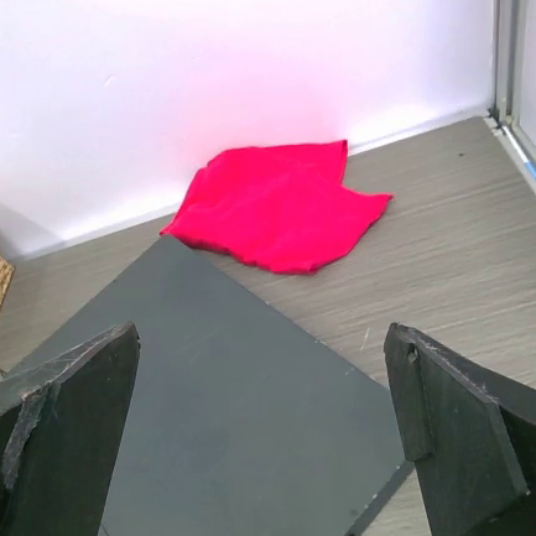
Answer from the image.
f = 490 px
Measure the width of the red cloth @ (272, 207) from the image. approximately 29.8 cm
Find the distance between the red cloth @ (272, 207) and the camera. approximately 66.4 cm
